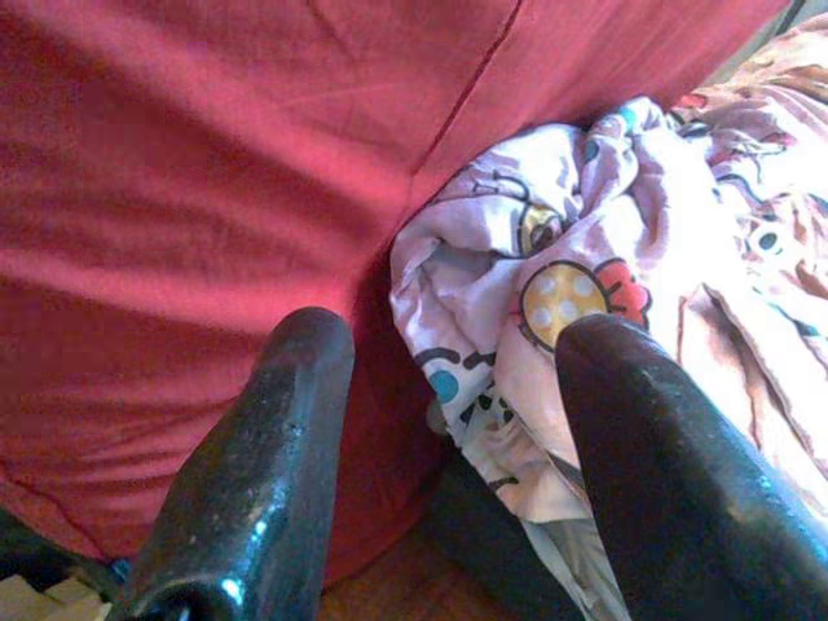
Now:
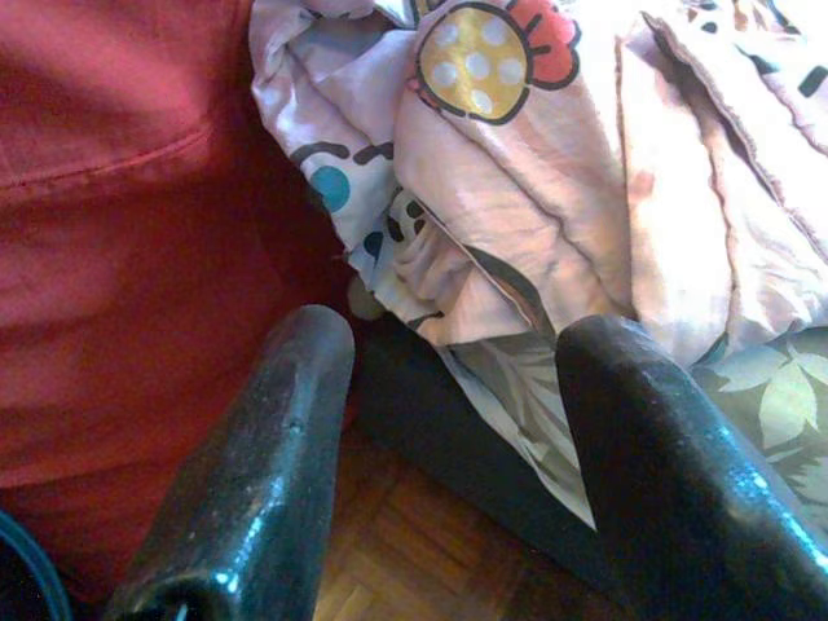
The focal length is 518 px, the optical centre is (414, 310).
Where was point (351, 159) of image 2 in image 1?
[461, 364]
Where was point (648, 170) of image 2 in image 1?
hidden
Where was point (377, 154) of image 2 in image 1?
[481, 361]
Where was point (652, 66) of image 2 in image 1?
[710, 325]
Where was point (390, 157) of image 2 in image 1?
[491, 364]
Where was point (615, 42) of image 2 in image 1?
[679, 301]
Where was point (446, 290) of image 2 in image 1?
[525, 471]
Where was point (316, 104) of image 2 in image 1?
[436, 311]
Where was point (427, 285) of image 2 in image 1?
[508, 461]
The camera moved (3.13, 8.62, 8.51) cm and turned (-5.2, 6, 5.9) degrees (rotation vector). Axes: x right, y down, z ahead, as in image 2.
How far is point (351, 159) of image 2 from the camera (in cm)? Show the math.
Same point in image 1: (461, 364)
Lens distortion: small
With the camera's turn undone = (461, 364) rotated by (5.2, -6, -5.9) degrees = (409, 314)
Disparity in y = 314 - 159 = 155 px
Pixels from centre = 314 - 310 = 4 px
Depth = (focal length * move down - pixels from centre * move ahead) / disparity = (518 * 8.62 - 4 * 8.51) / 155 = (4465.16 - 34.04) / 155 = 4431.12 / 155 = 28.6 cm
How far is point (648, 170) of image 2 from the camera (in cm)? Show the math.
Same point in image 1: hidden, so can't triangulate
Depth by eye ~ 24.3 cm
